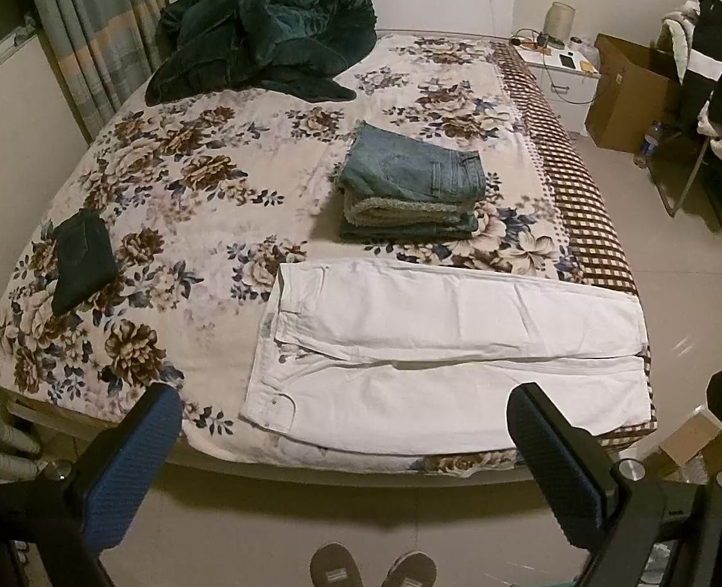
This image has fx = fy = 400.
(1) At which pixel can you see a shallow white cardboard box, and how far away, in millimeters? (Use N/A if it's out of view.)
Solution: N/A
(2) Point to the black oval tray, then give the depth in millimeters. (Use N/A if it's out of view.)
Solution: N/A
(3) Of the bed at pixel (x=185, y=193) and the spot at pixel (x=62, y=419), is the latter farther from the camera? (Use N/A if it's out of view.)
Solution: No
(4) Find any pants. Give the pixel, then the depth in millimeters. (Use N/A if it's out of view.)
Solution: (x=443, y=348), 776 millimeters
